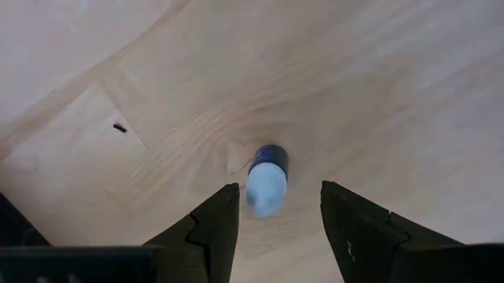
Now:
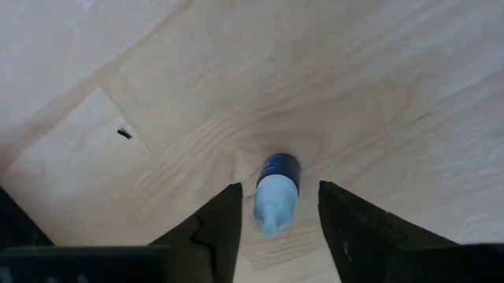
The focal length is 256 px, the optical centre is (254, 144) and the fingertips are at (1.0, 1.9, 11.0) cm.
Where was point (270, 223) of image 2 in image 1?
[261, 209]
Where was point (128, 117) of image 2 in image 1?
[124, 112]
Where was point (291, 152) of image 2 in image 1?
[280, 143]
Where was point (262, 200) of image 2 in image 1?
[253, 187]
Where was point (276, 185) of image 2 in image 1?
[266, 173]
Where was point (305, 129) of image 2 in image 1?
[293, 121]
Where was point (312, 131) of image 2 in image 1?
[299, 124]
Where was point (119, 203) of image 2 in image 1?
[114, 198]
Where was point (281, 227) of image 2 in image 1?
[272, 213]
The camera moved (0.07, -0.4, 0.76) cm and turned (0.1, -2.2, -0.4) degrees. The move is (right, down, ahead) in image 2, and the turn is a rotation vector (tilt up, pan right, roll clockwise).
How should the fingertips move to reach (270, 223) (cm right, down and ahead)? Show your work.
In image 1: (261, 209)
Lens distortion: small, but there's too little parallax to triangulate reliably
Depth: about 9.3 cm
Right of the camera = (x - centre x) * depth / focal length = (270 - 254) * 9.3 / 256 = 0.6 cm
Down from the camera = (y - centre y) * depth / focal length = (223 - 144) * 9.3 / 256 = 2.9 cm
From the fingertips = (right, down, depth) - fingertips = (0.6, 2.9, 9.3) - (1.0, 1.9, 11.0) = (-0.4, 1.0, -1.7) cm
Between the fingers? yes
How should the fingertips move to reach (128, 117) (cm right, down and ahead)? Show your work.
In image 1: (124, 112)
Lens distortion: small
Without the rotation = (124, 112) rotated by (-0.1, 2.2, 0.4) degrees = (136, 112)
Shift in x = 136 - 128 = 8 px, too small to triangulate
Depth: about 14.5 cm
Right of the camera = (x - centre x) * depth / focal length = (128 - 254) * 14.5 / 256 = -7.1 cm
Down from the camera = (y - centre y) * depth / focal length = (117 - 144) * 14.5 / 256 = -1.5 cm
From the fingertips = (right, down, depth) - fingertips = (-7.1, -1.5, 14.5) - (1.0, 1.9, 11.0) = (-8.1, -3.4, 3.5) cm
Between the fingers? no
